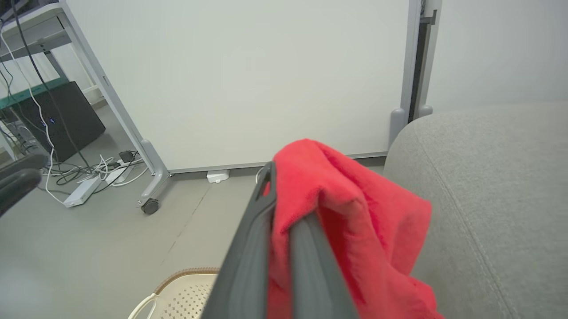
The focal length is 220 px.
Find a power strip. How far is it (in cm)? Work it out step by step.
Pixel: (81, 193)
Edge pixels: (68, 207), (97, 176)
Size in pixels = √((97 - 68)² + (207 - 176)²) = 42 px
True size ≈ 20.2 cm
Depth = focal length × true size / size in pixels = 220 × 20.2 / 42 = 105.8 cm
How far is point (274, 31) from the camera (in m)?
0.599
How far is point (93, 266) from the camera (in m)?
0.709
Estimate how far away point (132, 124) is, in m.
0.860
